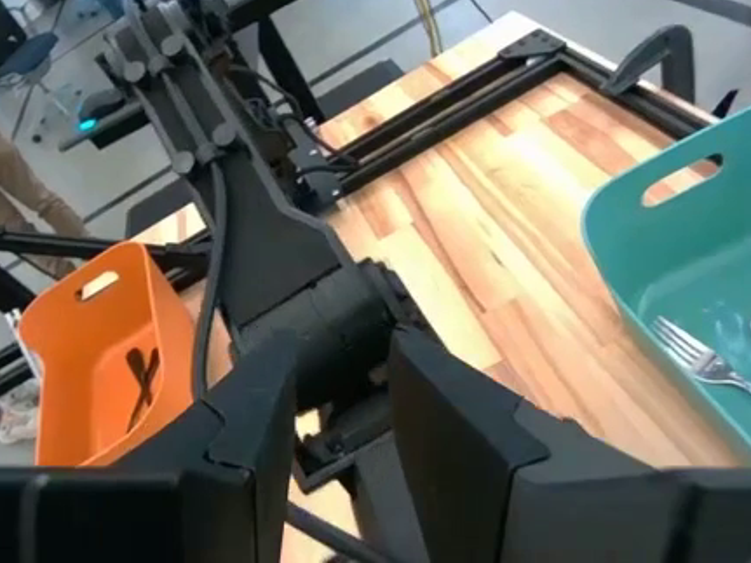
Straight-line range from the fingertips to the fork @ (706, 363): 16.1 in.
